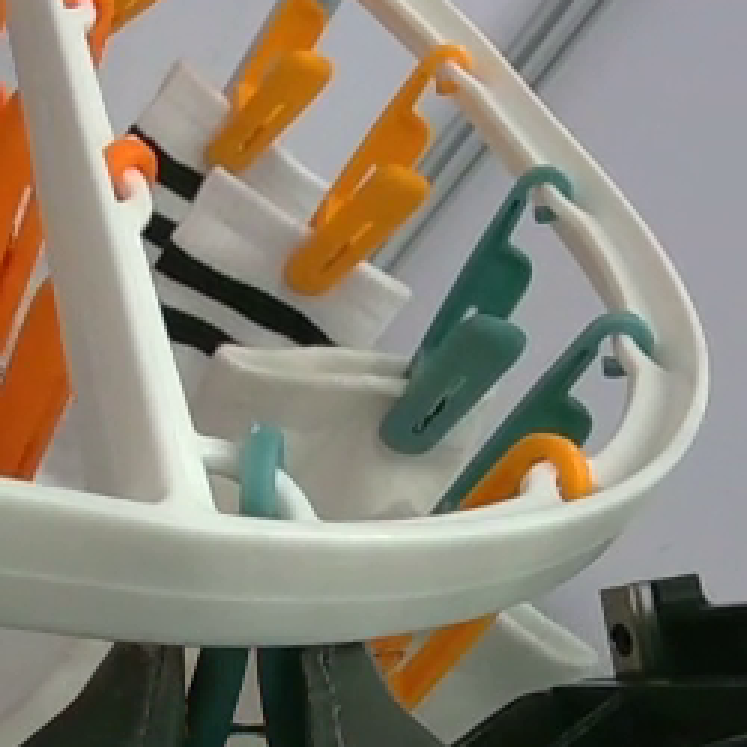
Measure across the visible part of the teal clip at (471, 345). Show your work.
Physical size ≈ 6.7 cm
Edge pixels: (416, 451), (563, 174)
Apparent size = √((563 − 416)² + (451 − 174)²) = 314 px
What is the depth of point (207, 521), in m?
0.112
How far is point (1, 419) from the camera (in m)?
0.180
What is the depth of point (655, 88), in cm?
85.1
